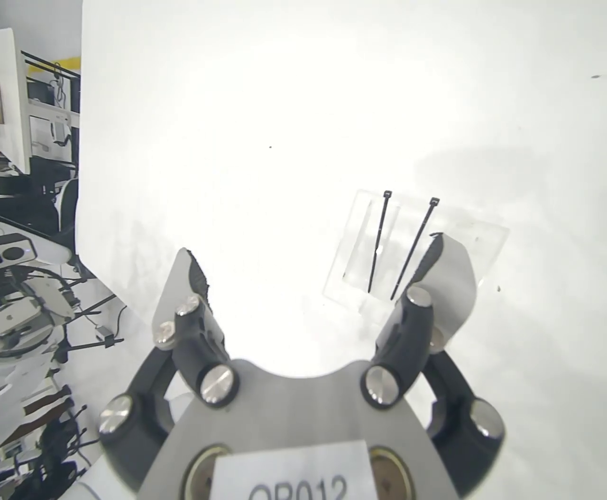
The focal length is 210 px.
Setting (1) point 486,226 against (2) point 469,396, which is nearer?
(2) point 469,396

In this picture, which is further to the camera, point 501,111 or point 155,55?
point 155,55

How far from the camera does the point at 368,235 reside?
196 mm

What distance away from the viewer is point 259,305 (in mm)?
270

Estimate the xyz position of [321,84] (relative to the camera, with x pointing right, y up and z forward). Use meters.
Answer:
(0.002, 0.142, 0.200)

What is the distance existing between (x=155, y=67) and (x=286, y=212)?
0.30 metres

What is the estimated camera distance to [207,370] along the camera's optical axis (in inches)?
2.50

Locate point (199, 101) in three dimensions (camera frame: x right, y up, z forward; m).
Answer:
(-0.157, 0.175, 0.278)

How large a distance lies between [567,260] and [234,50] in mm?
357

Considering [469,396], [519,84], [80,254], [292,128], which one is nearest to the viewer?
[469,396]

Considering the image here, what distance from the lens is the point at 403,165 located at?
0.18 m

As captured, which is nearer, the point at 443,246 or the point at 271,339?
the point at 443,246

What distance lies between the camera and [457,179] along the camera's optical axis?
6.26 inches

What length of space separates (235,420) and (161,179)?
39.3cm

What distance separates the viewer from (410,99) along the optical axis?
0.17 metres

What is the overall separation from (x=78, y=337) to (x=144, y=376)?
11.724ft

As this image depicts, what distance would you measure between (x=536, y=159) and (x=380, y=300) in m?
0.15

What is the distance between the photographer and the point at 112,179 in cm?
41.1

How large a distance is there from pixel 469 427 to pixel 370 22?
0.844ft

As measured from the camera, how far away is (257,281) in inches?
10.55

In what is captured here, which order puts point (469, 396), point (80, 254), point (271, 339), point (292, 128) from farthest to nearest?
1. point (80, 254)
2. point (271, 339)
3. point (292, 128)
4. point (469, 396)

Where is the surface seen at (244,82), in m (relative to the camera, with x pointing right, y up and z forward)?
(-0.085, 0.173, 0.241)

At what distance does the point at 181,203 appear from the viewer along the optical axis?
0.33 metres
